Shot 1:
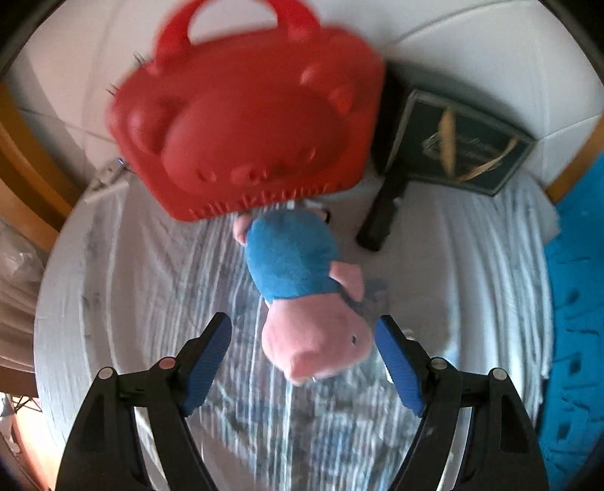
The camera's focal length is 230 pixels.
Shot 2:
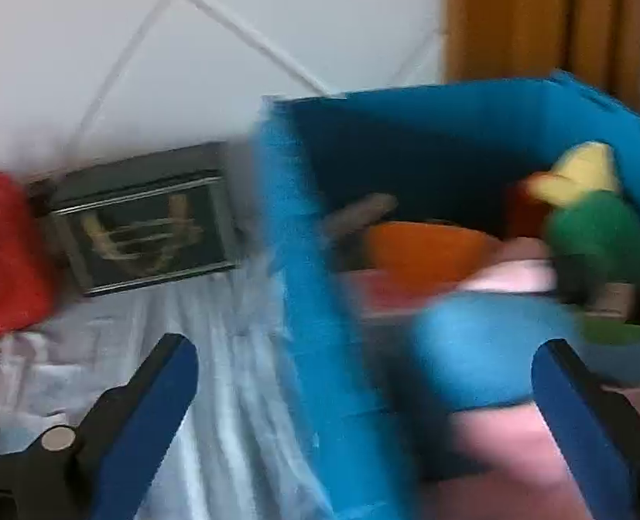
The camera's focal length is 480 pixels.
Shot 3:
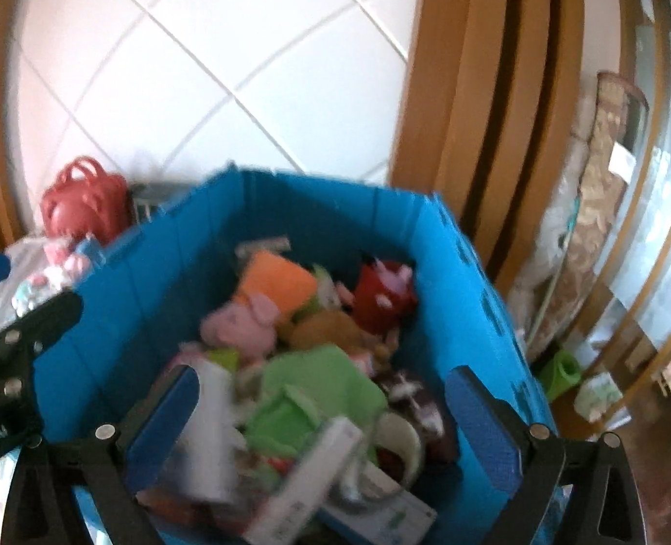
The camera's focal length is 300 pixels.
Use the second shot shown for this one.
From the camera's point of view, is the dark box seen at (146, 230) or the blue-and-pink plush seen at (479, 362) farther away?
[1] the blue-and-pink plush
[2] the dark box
[2] the dark box

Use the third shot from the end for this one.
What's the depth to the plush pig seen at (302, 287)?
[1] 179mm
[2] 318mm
[1] 179mm

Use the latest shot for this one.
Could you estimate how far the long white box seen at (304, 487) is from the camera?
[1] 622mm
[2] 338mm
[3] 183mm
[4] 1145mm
[3] 183mm

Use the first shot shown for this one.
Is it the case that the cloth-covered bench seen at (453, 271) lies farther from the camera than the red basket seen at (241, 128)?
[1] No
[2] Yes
[2] Yes

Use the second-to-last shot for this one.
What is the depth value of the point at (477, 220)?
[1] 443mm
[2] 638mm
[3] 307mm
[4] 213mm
[2] 638mm

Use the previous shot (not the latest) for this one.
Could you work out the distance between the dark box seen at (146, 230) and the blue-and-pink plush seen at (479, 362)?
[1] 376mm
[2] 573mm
[2] 573mm

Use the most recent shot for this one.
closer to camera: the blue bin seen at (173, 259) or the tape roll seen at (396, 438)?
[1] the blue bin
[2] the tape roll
[2] the tape roll

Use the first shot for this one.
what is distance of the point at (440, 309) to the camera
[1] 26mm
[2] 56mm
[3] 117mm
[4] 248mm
[4] 248mm

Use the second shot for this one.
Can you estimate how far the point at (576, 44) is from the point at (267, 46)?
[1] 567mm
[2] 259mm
[1] 567mm

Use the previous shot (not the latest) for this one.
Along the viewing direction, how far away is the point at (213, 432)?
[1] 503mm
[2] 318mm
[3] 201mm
[1] 503mm

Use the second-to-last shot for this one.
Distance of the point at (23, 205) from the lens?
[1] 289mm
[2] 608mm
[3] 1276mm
[2] 608mm

